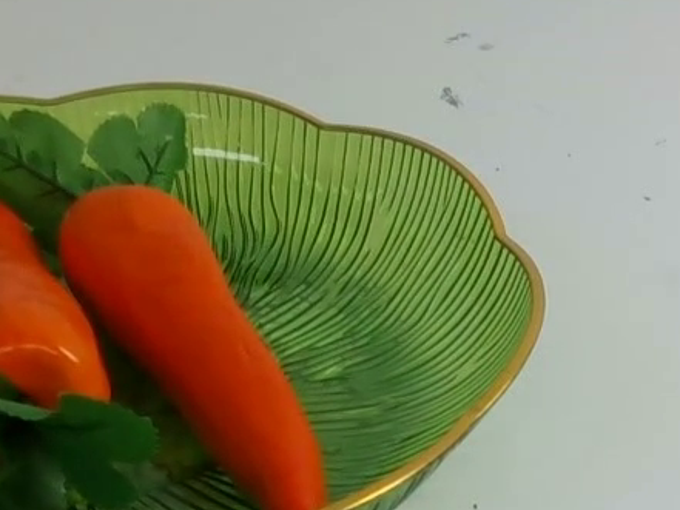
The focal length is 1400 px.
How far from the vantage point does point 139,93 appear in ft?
1.597

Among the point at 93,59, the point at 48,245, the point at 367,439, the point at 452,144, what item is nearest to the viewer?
the point at 367,439

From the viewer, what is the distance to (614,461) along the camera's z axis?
1.242 feet

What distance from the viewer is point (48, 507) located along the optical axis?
1.121ft

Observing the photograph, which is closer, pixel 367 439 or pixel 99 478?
pixel 99 478

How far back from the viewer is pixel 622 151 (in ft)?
1.798

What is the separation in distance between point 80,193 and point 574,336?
0.156 metres

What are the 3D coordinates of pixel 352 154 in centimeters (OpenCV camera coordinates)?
(0.4, -3.2, 46.3)

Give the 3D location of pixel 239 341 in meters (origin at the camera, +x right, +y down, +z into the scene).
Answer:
(-0.026, 0.022, 0.367)

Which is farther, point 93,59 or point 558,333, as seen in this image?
point 93,59

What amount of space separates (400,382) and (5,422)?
11.2cm

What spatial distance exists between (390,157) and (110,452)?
0.174 metres

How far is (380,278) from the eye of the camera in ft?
1.443

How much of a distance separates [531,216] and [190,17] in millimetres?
231

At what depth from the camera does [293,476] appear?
0.339 meters

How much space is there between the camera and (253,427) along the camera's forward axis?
1.141ft

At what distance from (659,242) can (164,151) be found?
0.562ft

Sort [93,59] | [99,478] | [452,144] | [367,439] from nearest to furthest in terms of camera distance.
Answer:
[99,478] → [367,439] → [452,144] → [93,59]

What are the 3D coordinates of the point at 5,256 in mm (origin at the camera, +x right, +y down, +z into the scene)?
(-89, 1, 391)

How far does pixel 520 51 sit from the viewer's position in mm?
638

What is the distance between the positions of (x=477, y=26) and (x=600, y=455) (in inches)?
12.68

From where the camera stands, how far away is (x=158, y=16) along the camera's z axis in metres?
0.663

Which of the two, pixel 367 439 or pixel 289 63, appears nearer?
pixel 367 439
